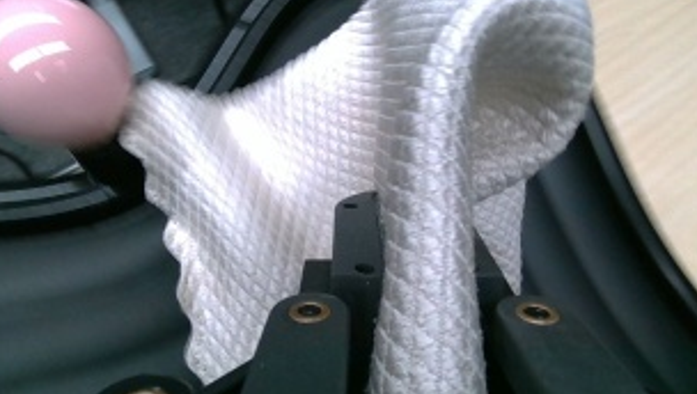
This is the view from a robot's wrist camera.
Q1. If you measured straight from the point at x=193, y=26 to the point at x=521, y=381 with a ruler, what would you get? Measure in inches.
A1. About 61.0 inches

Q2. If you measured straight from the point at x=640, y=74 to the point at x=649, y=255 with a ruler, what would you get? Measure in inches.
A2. About 6.9 inches

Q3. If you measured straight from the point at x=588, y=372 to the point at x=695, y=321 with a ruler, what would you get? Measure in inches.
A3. About 12.4 inches

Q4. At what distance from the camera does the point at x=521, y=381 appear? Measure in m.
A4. About 0.063 meters

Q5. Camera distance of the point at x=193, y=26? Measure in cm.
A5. About 144.8 centimeters

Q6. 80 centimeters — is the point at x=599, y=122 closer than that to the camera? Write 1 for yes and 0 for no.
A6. 1

